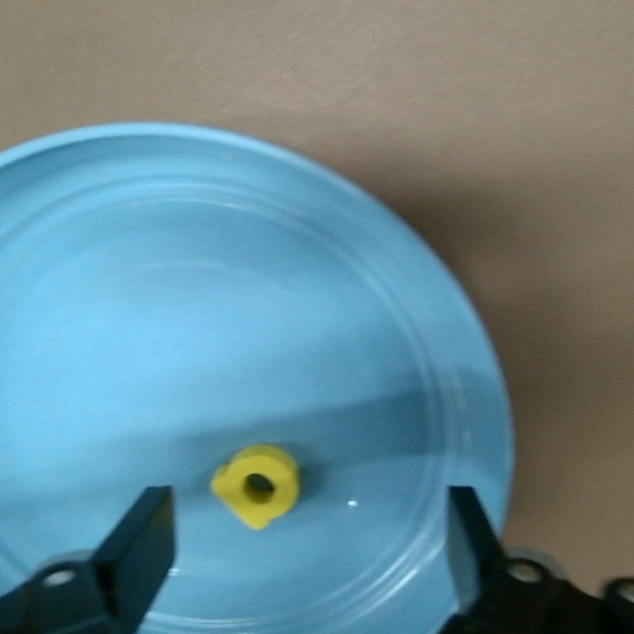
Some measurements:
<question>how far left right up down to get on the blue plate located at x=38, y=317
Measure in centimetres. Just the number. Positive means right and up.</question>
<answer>(-8.6, 5.4)</answer>
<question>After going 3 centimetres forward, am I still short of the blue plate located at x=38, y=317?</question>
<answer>No.</answer>
